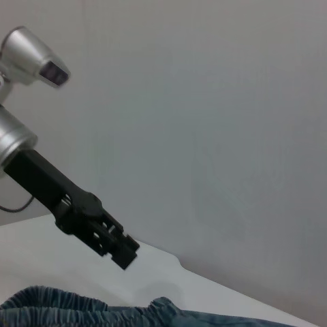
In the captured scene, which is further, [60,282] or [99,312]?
[60,282]

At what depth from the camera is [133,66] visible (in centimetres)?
65.2

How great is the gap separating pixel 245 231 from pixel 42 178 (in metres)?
0.275

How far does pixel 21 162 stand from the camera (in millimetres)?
423

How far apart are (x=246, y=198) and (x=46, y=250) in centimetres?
36.8

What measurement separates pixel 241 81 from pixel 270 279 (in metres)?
0.256

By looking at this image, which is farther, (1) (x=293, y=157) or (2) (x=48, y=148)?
(2) (x=48, y=148)

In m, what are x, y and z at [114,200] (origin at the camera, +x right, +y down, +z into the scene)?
(-0.089, 0.066, 0.750)

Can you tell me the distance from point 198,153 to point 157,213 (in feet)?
0.465

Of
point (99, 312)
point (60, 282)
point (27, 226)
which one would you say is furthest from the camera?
point (27, 226)

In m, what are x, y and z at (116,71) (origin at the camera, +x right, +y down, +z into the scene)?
(-0.078, -0.153, 0.685)

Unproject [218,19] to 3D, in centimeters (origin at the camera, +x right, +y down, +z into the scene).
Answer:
(7.0, -18.3, 52.6)

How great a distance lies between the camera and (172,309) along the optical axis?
44.1cm

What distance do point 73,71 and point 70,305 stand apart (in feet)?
1.526

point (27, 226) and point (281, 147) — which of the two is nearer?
point (281, 147)

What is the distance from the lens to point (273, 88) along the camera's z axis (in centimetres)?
48.7

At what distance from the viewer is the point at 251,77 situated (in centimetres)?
50.5

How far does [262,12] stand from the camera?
1.580 feet

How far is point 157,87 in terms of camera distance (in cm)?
62.3

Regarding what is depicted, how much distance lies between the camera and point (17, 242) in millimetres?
758

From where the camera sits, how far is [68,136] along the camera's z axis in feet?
2.700

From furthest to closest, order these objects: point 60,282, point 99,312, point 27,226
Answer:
point 27,226 → point 60,282 → point 99,312

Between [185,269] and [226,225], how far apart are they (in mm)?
100
